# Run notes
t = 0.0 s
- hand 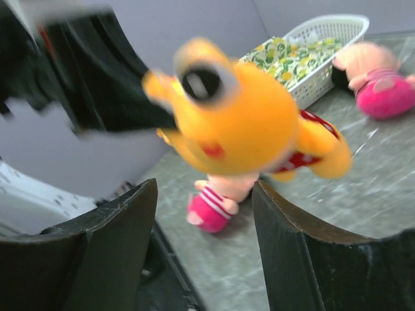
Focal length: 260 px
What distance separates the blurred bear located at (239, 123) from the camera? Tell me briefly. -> Close to 16.9 centimeters.
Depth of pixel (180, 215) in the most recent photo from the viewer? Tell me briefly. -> The depth is 59.4 centimeters.
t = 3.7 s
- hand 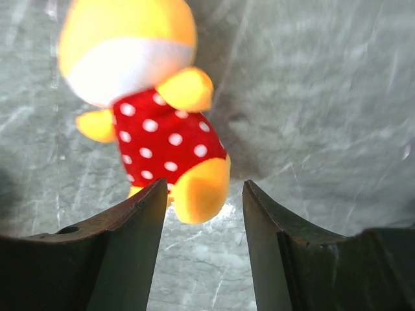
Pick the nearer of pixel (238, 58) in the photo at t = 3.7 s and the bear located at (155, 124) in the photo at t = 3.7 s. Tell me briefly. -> The closer one is the bear located at (155, 124) in the photo at t = 3.7 s.
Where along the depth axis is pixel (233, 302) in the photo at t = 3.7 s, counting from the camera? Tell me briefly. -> About 23.9 centimeters.
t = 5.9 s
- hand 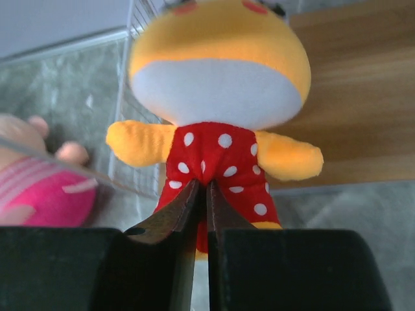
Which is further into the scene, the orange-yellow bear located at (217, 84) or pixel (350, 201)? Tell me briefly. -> Pixel (350, 201), by depth.
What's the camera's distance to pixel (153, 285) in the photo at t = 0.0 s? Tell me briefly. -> Pixel (153, 285) in the photo at t = 0.0 s sits about 49.5 centimeters away.
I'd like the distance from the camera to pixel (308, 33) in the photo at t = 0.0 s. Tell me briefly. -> 70.3 centimeters from the camera.
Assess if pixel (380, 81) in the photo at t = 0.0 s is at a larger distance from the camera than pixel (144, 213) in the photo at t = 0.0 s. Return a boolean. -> true
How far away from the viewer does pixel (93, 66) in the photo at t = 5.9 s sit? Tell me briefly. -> 34.4 centimeters or so.
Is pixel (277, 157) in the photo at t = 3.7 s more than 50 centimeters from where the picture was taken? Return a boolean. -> false
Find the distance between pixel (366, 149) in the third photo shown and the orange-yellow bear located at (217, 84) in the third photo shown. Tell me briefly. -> 15.9 centimeters
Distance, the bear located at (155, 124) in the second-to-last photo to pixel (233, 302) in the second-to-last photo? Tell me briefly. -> About 18.3 centimeters apart.
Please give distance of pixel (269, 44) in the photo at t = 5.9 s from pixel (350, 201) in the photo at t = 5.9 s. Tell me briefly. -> They're about 15.8 centimeters apart.
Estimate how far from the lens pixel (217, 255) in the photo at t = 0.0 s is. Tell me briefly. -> I'd say 46.4 centimeters.
